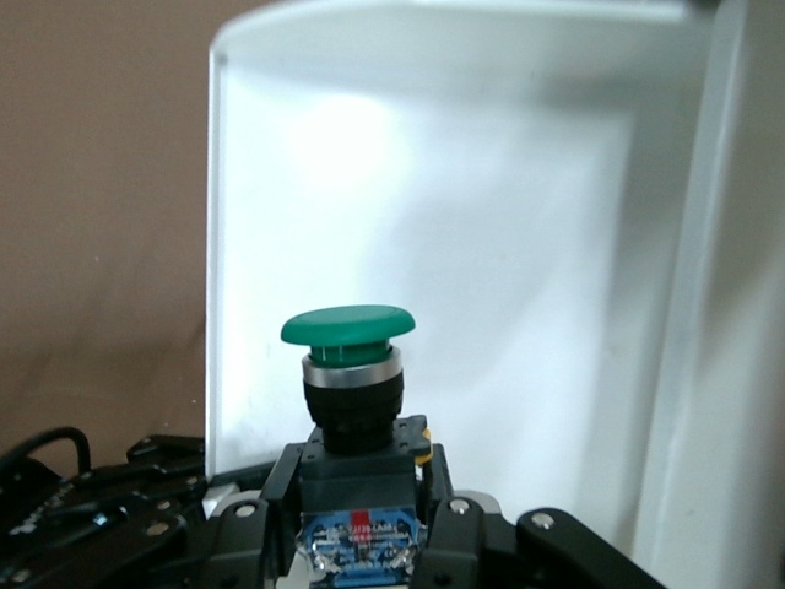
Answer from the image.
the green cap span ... 32 mm.
